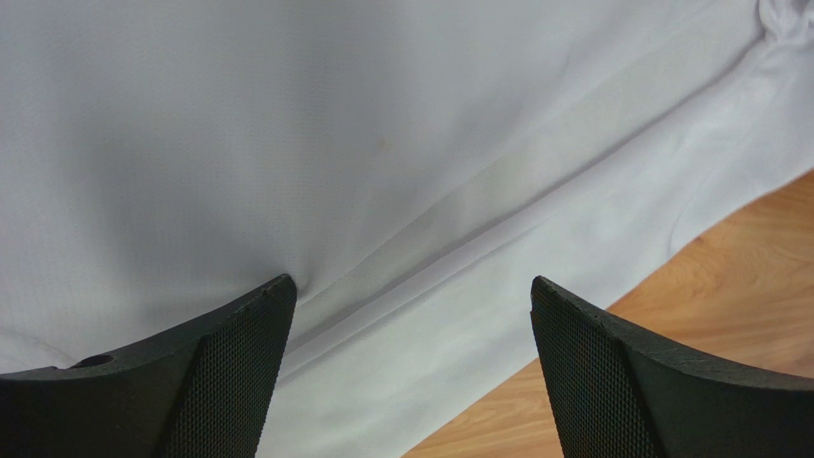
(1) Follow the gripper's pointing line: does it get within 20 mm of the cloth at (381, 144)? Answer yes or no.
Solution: no
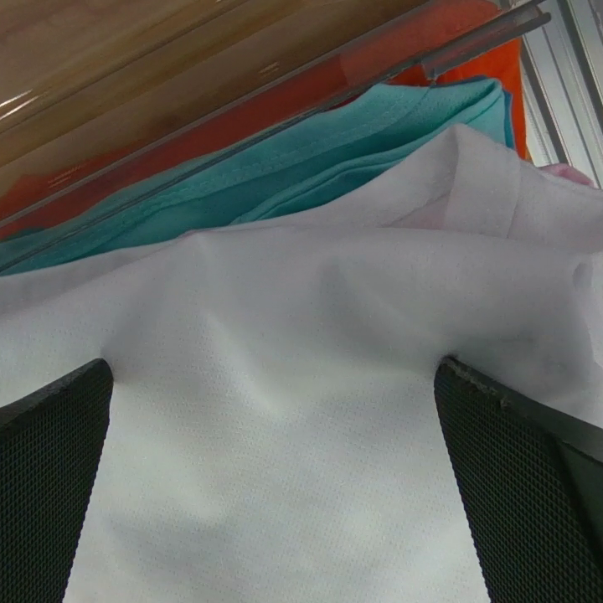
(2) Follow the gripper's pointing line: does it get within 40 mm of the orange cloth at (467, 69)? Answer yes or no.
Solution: no
